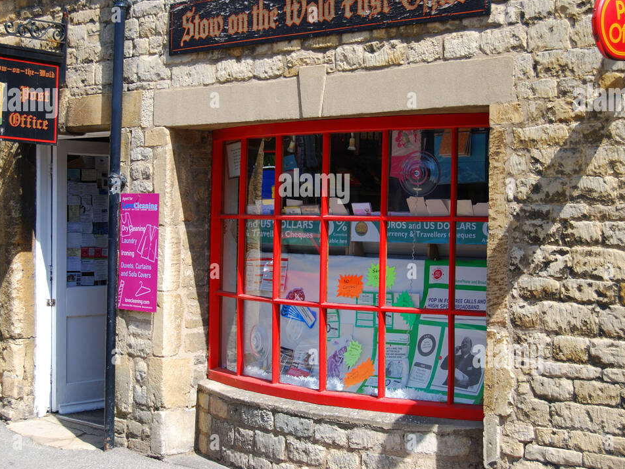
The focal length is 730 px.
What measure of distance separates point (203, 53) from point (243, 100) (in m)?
0.51

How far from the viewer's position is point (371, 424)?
14.3 feet

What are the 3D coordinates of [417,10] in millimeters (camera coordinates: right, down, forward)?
(602, -1284, 4153)

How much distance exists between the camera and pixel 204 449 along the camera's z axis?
17.2 ft

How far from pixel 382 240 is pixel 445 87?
1.04 meters

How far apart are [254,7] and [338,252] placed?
170 cm

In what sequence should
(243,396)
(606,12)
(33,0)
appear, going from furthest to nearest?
(33,0) → (243,396) → (606,12)

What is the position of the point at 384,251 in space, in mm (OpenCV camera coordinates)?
(447, 106, 4558)

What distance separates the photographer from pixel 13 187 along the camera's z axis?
6248mm

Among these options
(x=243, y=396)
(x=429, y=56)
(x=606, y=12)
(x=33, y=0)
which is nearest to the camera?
(x=606, y=12)

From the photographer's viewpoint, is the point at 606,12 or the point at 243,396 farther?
the point at 243,396

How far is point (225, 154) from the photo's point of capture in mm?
5415

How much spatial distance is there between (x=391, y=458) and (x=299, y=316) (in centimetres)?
113

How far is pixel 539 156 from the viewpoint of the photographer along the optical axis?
380cm

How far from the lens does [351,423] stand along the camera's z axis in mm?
4438

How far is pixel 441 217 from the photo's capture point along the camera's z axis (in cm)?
437

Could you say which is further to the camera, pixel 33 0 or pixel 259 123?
pixel 33 0

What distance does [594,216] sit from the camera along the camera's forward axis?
12.0 ft

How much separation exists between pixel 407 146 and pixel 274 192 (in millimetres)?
1041

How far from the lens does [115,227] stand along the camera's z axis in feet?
17.7

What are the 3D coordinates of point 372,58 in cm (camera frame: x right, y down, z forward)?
(36, -105, 432)

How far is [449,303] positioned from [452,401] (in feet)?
1.89
